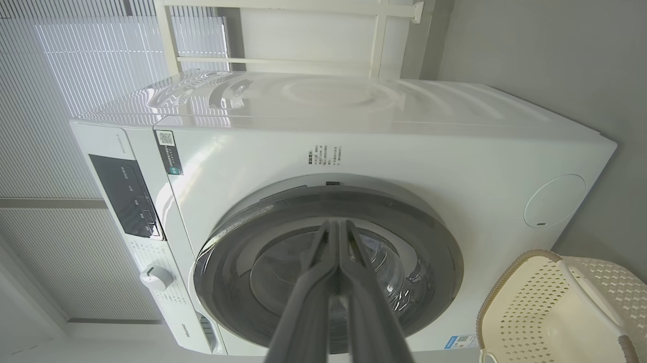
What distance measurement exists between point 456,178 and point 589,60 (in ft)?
1.08

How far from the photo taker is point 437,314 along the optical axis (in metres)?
0.50

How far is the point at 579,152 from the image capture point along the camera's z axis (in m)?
0.37

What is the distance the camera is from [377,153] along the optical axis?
0.36 m

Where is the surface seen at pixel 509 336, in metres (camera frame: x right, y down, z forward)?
(0.365, 0.304, 0.495)

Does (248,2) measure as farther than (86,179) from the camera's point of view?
No

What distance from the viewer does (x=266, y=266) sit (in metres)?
0.48

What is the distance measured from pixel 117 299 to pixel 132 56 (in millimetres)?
1456

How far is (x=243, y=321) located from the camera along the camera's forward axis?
0.52m

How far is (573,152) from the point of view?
36.7 cm

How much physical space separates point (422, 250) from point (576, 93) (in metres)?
0.40

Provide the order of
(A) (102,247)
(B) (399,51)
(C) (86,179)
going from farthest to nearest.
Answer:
(A) (102,247), (C) (86,179), (B) (399,51)

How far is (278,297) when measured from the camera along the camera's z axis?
54.5cm

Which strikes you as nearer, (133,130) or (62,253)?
(133,130)

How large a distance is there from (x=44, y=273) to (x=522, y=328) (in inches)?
88.92

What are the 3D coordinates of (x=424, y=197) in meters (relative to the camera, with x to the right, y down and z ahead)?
(0.155, 0.025, 0.403)

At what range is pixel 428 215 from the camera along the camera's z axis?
36.0cm

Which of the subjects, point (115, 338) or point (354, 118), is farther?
point (115, 338)

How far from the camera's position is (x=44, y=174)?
1194 mm

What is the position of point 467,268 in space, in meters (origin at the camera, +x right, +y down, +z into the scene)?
(0.274, 0.166, 0.494)

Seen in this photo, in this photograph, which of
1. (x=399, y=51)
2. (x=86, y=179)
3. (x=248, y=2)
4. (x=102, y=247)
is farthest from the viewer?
(x=102, y=247)

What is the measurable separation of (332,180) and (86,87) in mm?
1224

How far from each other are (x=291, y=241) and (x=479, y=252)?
1.115ft
